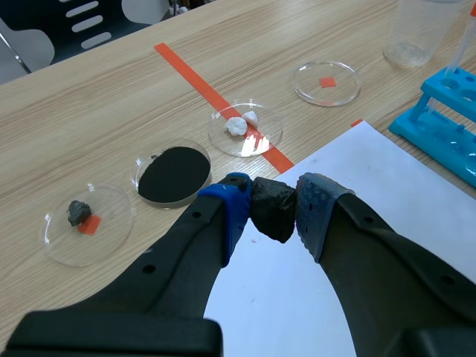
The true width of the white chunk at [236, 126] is 0.026 metres.
